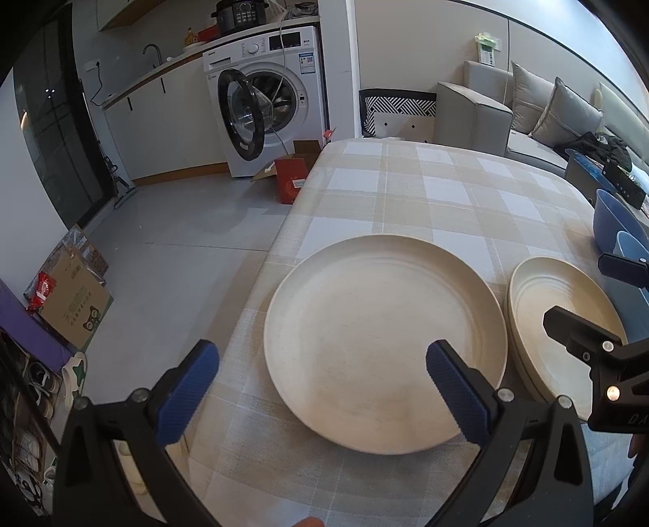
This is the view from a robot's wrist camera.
Input: I want the one farther from the camera, the spot at (419, 430) or the spot at (429, 185).
Output: The spot at (429, 185)
Input: Between the spot at (298, 76) and the spot at (419, 430), how far is it?
Output: About 127.9 cm
Input: Next, the distance between the spot at (429, 185) and the spot at (371, 381).
Output: About 31.6 cm
Input: Would you say the spot at (247, 407) is behind the spot at (298, 76), depth-wise, from the camera's view? True or false?
Output: False
